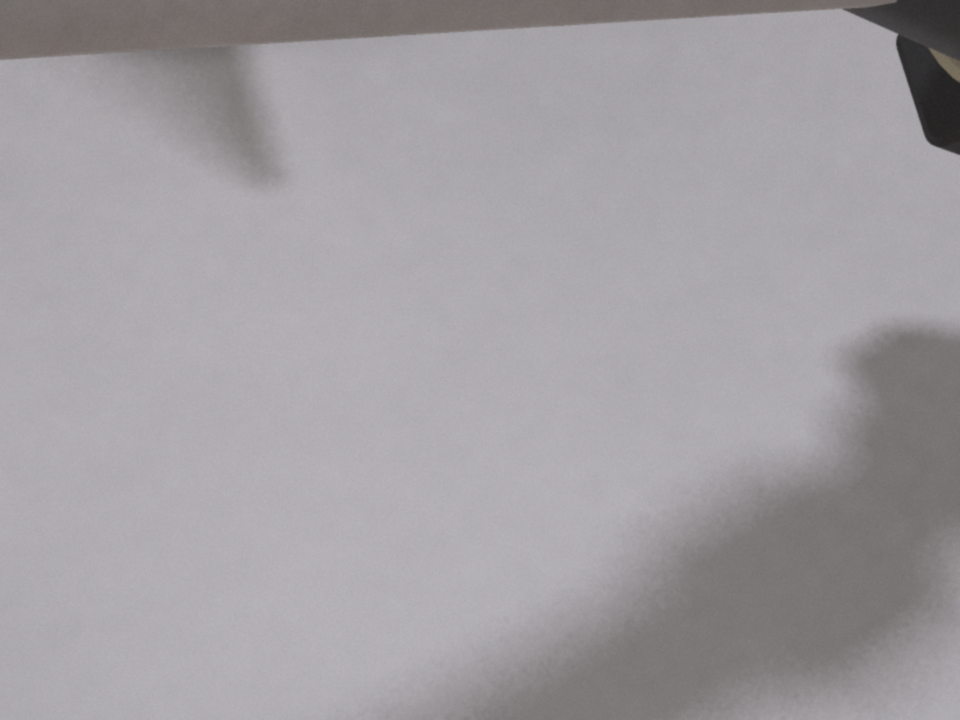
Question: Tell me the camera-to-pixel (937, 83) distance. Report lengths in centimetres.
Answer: ~50.3cm.

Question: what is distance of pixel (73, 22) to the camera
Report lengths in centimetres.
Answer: ~23.6cm.

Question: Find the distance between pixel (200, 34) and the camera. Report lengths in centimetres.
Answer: ~25.4cm.

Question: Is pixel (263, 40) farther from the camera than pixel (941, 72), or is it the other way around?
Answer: Pixel (941, 72).

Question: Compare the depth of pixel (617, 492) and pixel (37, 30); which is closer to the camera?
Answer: Pixel (37, 30).

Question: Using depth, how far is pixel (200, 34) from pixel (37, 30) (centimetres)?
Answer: ~2.8cm.

